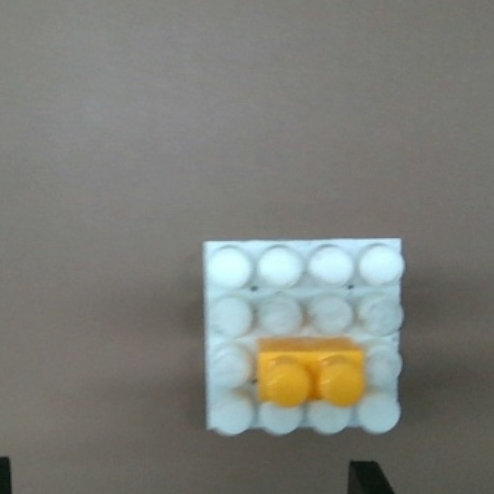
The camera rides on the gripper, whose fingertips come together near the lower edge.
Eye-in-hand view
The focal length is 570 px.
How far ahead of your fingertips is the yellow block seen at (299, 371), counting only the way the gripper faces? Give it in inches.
approx. 6.5 in
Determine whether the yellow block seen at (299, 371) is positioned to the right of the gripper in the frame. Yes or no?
yes
